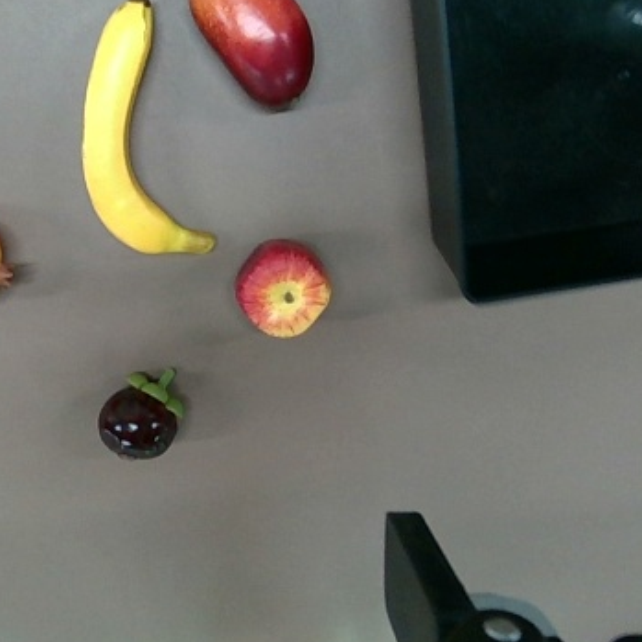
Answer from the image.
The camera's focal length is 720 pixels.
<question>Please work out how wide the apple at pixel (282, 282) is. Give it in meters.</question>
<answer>0.065 m</answer>
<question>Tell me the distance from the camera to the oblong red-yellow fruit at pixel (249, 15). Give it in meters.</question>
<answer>0.468 m</answer>
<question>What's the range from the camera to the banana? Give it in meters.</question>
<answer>0.523 m</answer>
